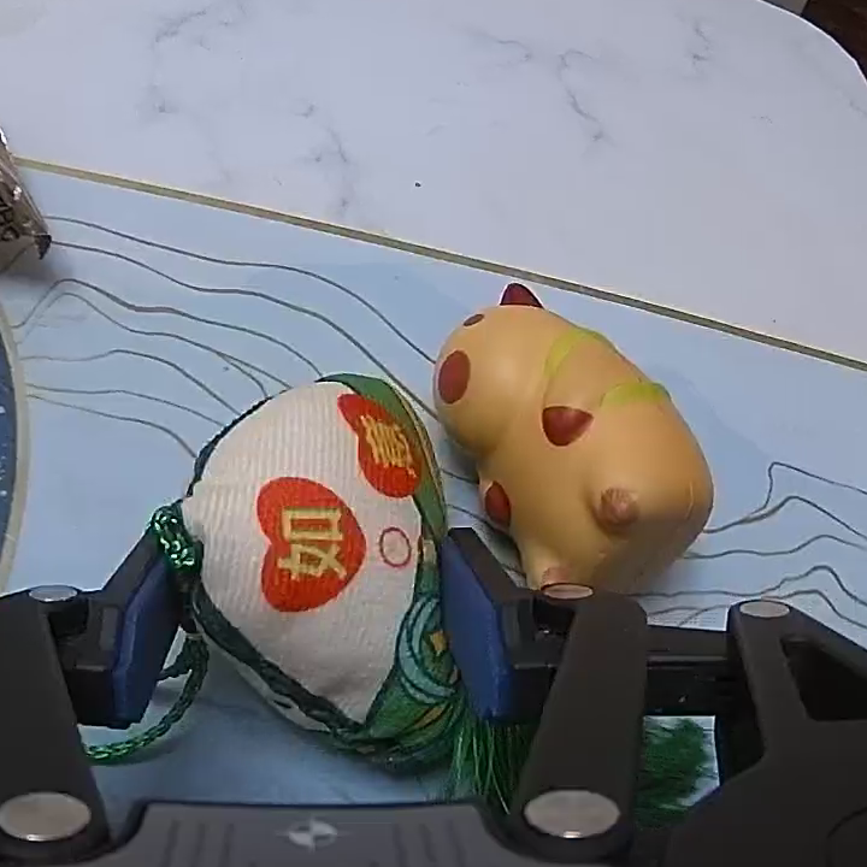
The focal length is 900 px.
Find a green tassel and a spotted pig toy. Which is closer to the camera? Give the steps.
Green tassel: pixel (330, 558), depth ≈ 13.0 cm
Spotted pig toy: pixel (572, 447), depth ≈ 17.4 cm
Compare the depths: 13.0 < 17.4
Closer: green tassel
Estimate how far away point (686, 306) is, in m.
0.267
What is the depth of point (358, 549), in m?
0.133
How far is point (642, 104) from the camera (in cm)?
33.9
